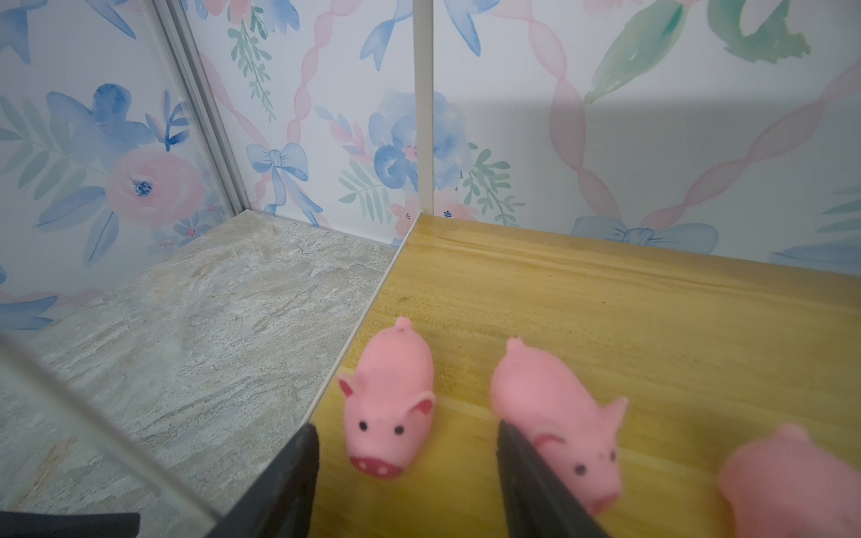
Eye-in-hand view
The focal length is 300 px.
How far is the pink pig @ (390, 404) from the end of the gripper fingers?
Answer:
~1.2 centimeters
